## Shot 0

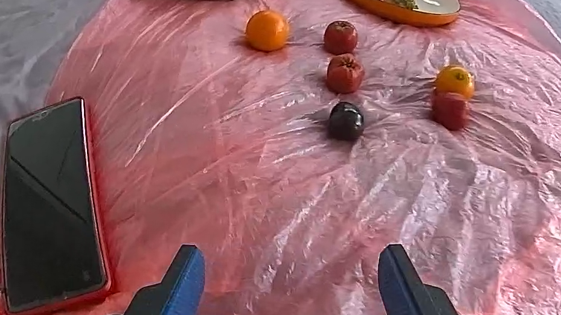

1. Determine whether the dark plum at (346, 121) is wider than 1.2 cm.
Yes.
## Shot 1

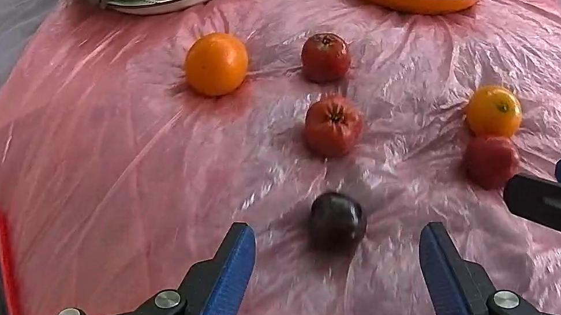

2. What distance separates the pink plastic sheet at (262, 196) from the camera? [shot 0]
The z-distance from the camera to the pink plastic sheet at (262, 196) is 21.5 cm.
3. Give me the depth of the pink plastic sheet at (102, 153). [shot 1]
The distance between the lens and the pink plastic sheet at (102, 153) is 16.5 cm.
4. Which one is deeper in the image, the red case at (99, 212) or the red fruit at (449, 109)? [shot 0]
Of the two, the red fruit at (449, 109) and the red case at (99, 212), the farther is the red fruit.
